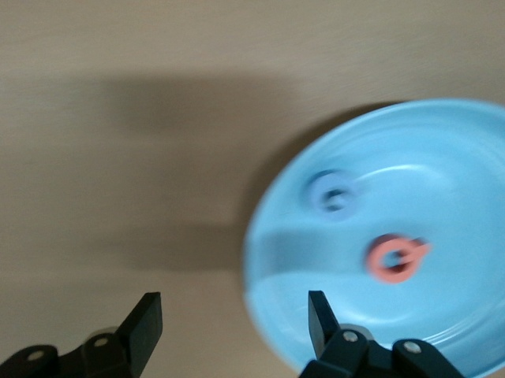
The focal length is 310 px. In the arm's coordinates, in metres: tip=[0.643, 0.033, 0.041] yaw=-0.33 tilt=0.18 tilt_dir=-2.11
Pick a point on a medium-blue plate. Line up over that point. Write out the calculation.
Medium-blue plate: at (465, 157)
Spot straight below the gripper: (240, 259)
Offset right in the picture ≈ 0.134 m
Offset up in the picture ≈ 0.070 m
Picture right, in the arm's axes = (cos(yaw), sin(yaw)) = (cos(-0.33), sin(-0.33)) = (0.946, -0.324)
Picture up, in the arm's axes = (-sin(yaw), cos(yaw)) = (0.324, 0.946)
Move = offset right × picture right + offset up × picture up = 0.134 × (0.946, -0.324) + 0.070 × (0.324, 0.946) = (0.149, 0.023) m
Target = tip + move = (0.643, 0.033) + (0.149, 0.023) = (0.792, 0.056) m
Length of the move = √(0.149² + 0.023²) = 0.151 m
Lined up before the move (within 0.02 m)? 0.151 ≥ 0.02, so no
